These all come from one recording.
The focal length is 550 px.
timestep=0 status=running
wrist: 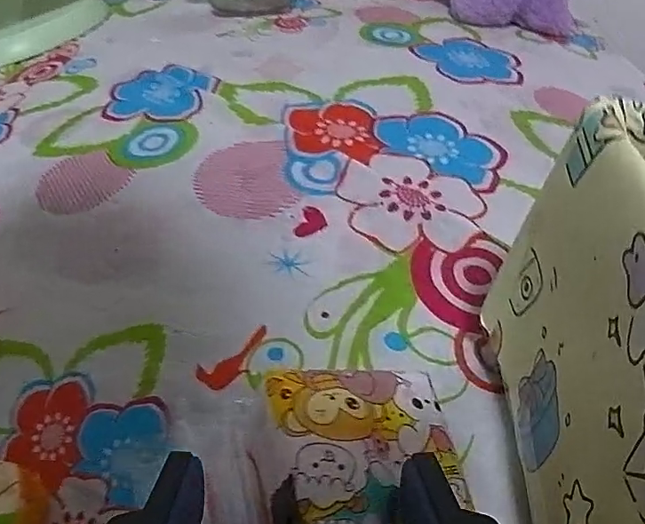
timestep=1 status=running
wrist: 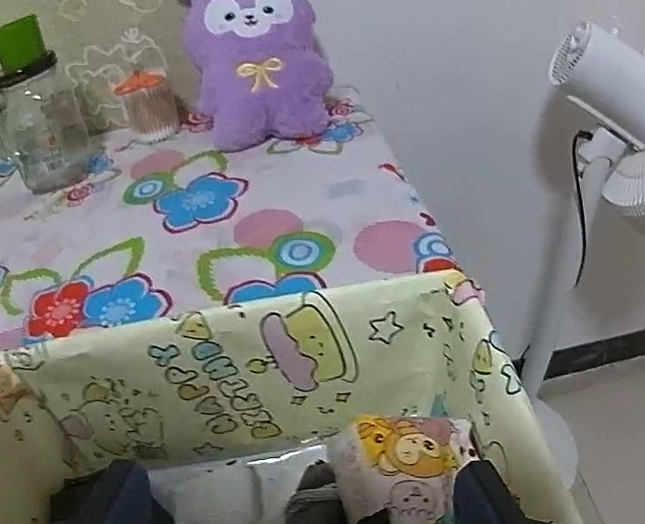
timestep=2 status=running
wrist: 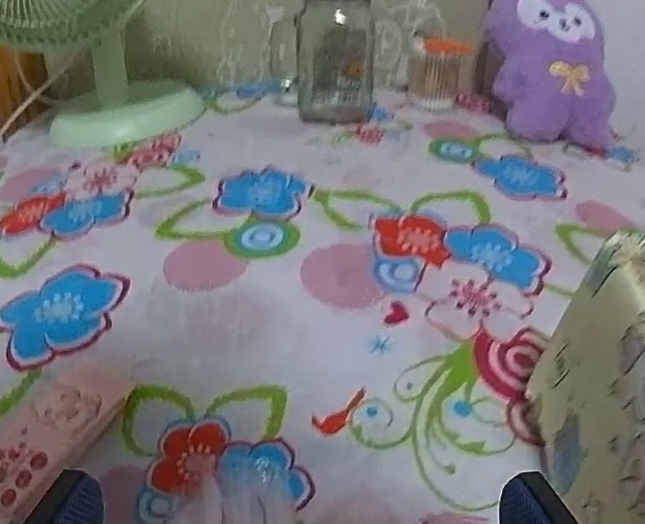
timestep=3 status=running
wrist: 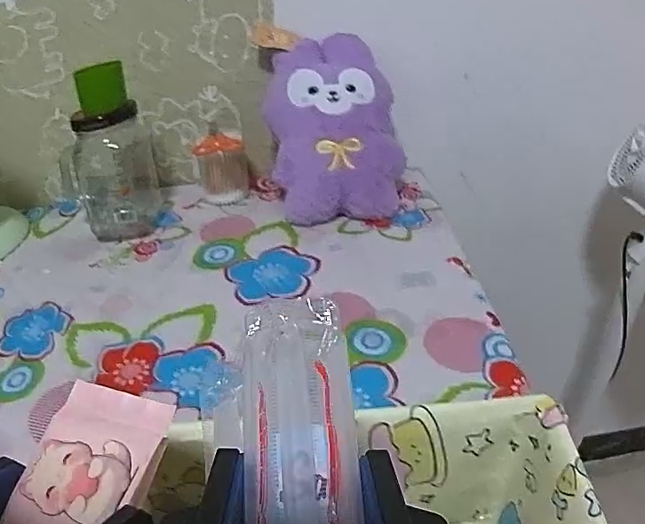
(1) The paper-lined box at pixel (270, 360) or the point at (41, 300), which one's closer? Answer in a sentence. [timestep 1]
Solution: Comparing the point at (41, 300) with the paper-lined box at pixel (270, 360), the nearer to the camera is the paper-lined box at pixel (270, 360).
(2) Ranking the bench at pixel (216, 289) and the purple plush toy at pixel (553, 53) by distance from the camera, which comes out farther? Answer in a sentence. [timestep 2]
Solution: Measured from the camera, the farther of the bench at pixel (216, 289) and the purple plush toy at pixel (553, 53) is the purple plush toy.
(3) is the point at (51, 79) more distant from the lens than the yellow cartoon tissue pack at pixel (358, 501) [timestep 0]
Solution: Yes
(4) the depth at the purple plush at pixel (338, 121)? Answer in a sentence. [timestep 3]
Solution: The z-distance from the camera to the purple plush at pixel (338, 121) is 21.4 inches.
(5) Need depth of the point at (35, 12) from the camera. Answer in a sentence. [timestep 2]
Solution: In camera coordinates, the point at (35, 12) has a depth of 15.3 inches.
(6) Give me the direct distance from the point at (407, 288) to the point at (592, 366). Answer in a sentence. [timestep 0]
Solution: A straight line from the point at (407, 288) to the point at (592, 366) would be 4.1 inches long.
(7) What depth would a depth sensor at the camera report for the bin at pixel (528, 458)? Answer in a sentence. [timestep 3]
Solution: The camera is separated from the bin at pixel (528, 458) by 8.4 inches.
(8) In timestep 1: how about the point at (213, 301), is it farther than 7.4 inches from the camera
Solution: Yes
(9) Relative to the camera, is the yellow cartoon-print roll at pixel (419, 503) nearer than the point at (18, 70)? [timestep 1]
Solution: Yes
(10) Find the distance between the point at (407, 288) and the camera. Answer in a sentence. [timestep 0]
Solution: The point at (407, 288) has a depth from the camera of 8.2 inches.
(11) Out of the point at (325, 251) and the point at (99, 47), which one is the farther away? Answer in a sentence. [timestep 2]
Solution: Between the point at (325, 251) and the point at (99, 47), the object deeper in the scene is the point at (99, 47).
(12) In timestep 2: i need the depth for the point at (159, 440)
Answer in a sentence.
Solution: The point at (159, 440) lies at roughly 8.7 inches from the camera.
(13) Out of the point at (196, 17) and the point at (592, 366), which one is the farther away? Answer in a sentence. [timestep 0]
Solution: Measured from the camera, the farther of the point at (196, 17) and the point at (592, 366) is the point at (196, 17).
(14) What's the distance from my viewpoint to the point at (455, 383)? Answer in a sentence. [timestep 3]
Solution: The camera sees the point at (455, 383) at a depth of 14.2 inches.
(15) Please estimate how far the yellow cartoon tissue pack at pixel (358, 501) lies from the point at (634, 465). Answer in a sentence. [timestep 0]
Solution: Measured point to point, the yellow cartoon tissue pack at pixel (358, 501) and the point at (634, 465) are 2.3 inches apart.
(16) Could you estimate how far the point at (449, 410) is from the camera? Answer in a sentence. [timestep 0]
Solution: Along the camera's viewing axis, the point at (449, 410) is 6.6 inches out.
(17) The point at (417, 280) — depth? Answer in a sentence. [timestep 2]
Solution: The image puts the point at (417, 280) at a depth of 12.6 inches.
